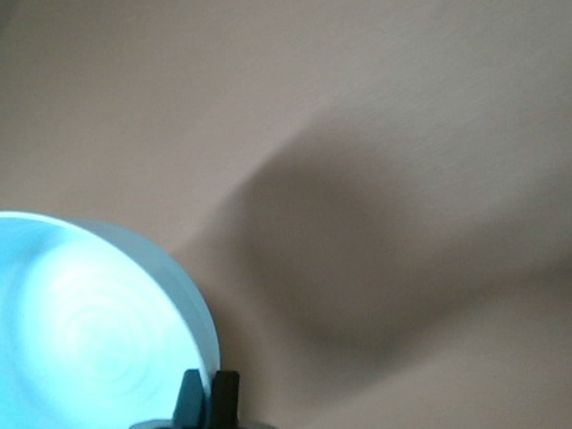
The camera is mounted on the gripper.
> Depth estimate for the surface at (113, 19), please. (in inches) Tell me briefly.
About 11.0in.
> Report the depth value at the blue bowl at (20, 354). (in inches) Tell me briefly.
7.5in, roughly.
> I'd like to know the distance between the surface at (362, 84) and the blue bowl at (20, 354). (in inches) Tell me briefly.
They're about 7.1in apart.
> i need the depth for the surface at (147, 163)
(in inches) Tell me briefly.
11.3in from the camera.
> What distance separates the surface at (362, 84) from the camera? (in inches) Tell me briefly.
Depth: 8.9in.
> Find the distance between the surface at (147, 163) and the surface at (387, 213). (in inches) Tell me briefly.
Roughly 5.5in in a straight line.
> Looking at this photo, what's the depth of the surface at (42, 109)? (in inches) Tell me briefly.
Around 12.5in.
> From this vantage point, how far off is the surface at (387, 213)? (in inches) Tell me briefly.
It's 9.1in away.
